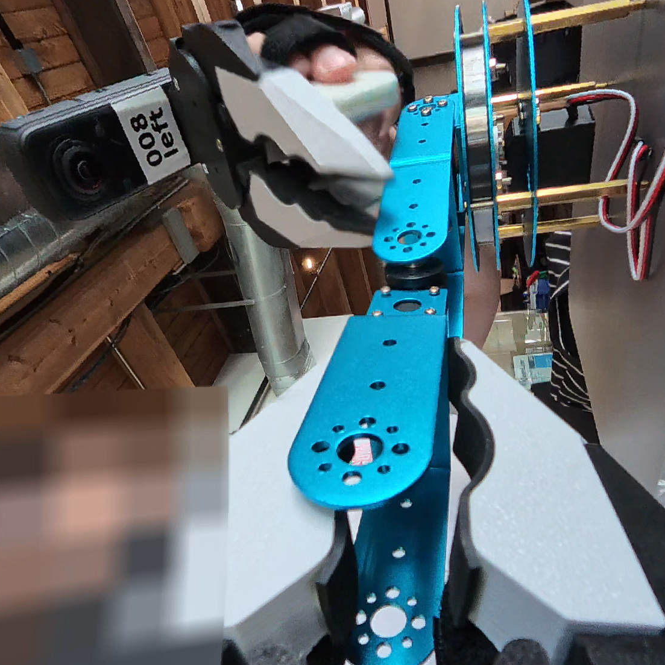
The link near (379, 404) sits 0.095 m from the camera.
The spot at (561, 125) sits 0.227 m from the camera.
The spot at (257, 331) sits 3.466 m from the camera.
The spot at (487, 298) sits 0.441 m from the camera.
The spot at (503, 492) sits 0.077 m from the camera.
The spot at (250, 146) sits 0.257 m from the camera.
